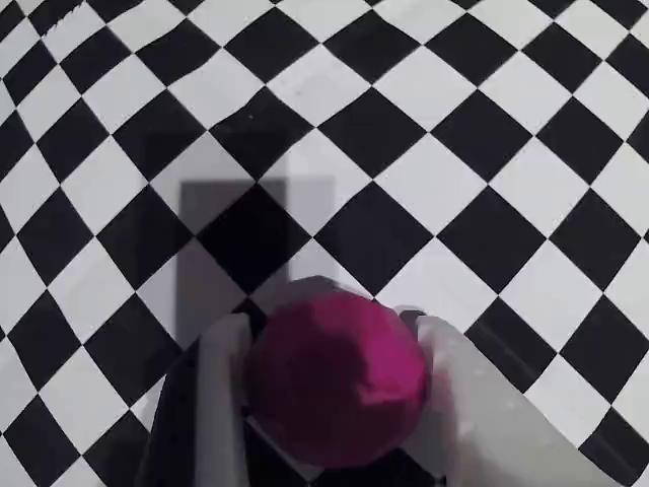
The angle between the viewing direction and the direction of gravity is 18 deg.
